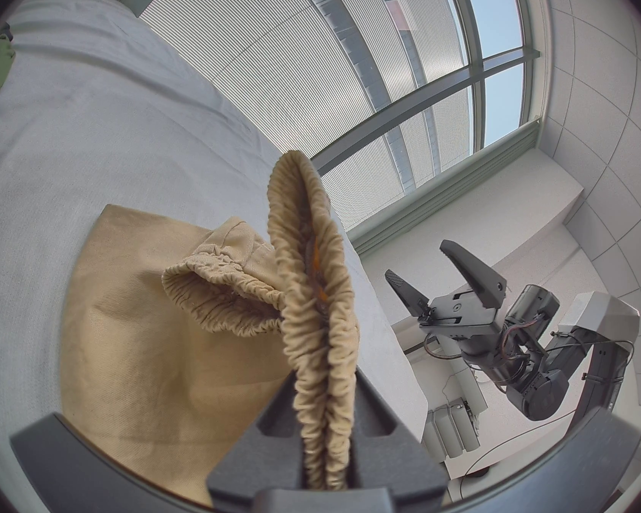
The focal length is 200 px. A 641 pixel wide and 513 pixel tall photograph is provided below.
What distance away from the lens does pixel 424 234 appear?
6.058ft

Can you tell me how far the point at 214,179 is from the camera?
317mm

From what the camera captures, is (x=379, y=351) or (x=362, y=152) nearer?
(x=379, y=351)

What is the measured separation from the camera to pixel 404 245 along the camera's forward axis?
1904 millimetres

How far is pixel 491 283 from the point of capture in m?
0.129

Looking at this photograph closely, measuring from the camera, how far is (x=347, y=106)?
1.066m

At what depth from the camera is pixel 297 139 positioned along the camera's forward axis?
1.156 m

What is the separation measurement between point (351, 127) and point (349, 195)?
524mm

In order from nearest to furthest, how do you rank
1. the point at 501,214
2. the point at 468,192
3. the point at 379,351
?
the point at 379,351, the point at 501,214, the point at 468,192

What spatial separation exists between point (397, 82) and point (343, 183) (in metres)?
0.817

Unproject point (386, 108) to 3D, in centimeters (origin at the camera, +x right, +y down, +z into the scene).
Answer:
(44.9, -100.9, 111.6)

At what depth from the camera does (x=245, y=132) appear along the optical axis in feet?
2.085

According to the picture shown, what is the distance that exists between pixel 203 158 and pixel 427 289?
6.234 feet

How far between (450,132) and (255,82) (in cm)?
153.6

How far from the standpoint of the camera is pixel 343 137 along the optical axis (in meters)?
1.229

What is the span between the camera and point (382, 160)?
1367 millimetres

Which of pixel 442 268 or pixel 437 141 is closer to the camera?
pixel 437 141

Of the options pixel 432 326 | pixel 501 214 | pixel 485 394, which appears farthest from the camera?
pixel 501 214

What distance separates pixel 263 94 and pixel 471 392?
9.396 ft

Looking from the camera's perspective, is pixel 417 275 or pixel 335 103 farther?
pixel 417 275

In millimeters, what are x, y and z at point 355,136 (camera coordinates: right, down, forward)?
(231, -807, 1190)

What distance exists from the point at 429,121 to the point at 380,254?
1289 millimetres

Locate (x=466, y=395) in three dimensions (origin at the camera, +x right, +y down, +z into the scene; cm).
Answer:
(147.1, 139.5, 143.1)
